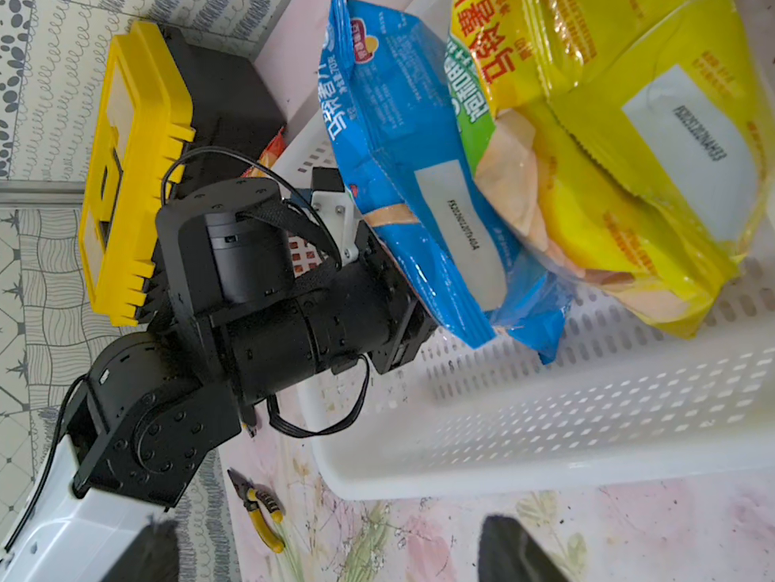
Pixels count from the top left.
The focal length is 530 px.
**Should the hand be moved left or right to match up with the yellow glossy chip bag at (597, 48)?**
To grasp the yellow glossy chip bag at (597, 48), the jaws have to slide right.

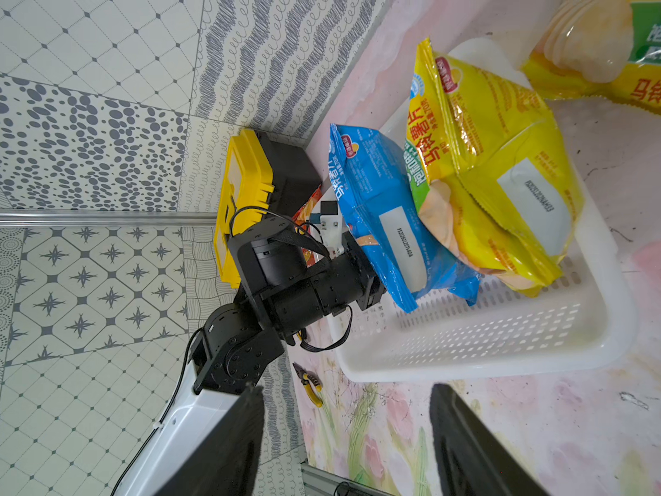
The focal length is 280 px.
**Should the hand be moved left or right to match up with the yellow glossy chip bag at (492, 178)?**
To grasp the yellow glossy chip bag at (492, 178), the jaws have to slide right.

